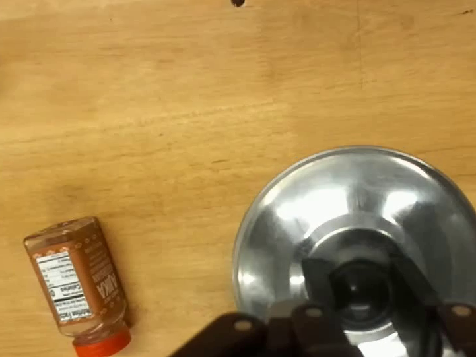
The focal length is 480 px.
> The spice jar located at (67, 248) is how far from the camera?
Roughly 35.3 cm from the viewpoint.
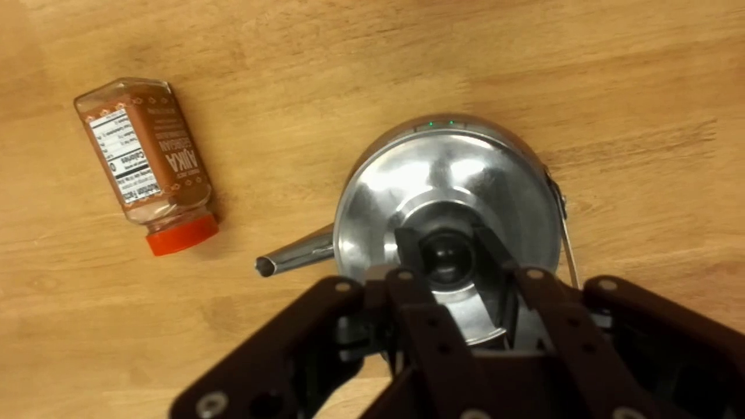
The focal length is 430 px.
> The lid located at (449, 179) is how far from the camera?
Roughly 17.5 cm from the viewpoint.
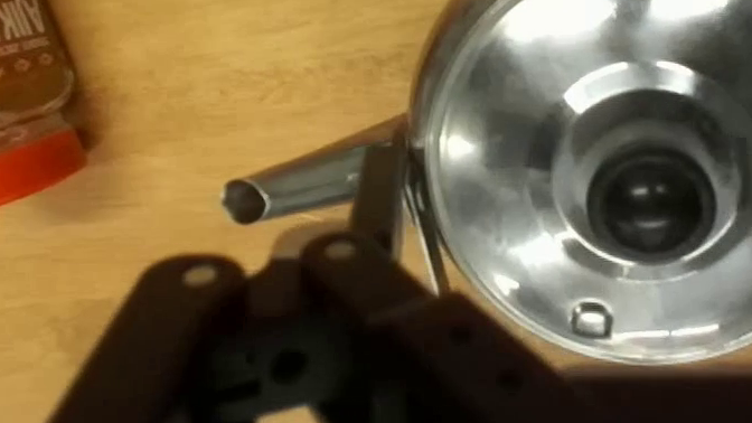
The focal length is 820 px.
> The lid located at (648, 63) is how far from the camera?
Roughly 16.3 cm from the viewpoint.
